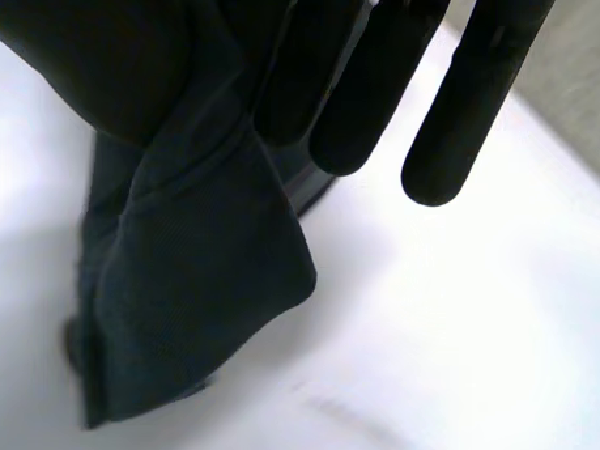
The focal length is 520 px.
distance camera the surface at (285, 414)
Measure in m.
Roughly 0.176 m
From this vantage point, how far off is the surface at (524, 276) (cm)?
Roughly 30.9 cm
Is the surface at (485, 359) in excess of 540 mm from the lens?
No
